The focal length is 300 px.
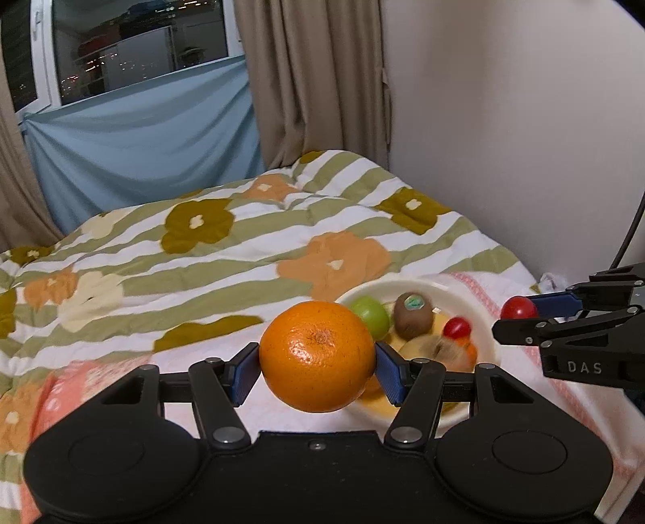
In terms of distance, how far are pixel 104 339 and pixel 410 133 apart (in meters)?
1.382

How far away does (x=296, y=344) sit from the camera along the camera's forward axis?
12.7cm

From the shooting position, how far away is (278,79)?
99.0 cm

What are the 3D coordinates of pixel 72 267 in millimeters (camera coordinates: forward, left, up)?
(772, 835, 46)

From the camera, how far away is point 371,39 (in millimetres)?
1023

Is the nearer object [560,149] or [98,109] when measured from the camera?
[560,149]

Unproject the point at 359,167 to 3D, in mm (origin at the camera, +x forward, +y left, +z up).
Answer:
(1057, -153, 421)

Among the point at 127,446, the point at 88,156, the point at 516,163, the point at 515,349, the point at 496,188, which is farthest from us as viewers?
the point at 88,156

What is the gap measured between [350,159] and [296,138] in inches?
9.60

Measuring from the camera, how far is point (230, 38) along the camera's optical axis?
3.280 ft

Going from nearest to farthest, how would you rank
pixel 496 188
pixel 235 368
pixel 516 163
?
pixel 235 368, pixel 516 163, pixel 496 188

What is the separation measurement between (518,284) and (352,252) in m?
0.446

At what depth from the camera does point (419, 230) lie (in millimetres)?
832

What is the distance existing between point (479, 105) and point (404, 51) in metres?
0.456

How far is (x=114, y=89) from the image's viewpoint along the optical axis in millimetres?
922

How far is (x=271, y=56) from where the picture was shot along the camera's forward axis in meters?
0.928

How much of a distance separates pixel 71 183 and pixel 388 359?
1607 mm

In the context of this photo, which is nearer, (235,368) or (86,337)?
(235,368)

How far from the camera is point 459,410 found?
229 millimetres

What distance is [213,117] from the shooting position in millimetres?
1190

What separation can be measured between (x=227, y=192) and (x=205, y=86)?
0.557 metres

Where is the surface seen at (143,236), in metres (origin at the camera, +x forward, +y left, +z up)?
(0.879, 0.582, 0.149)
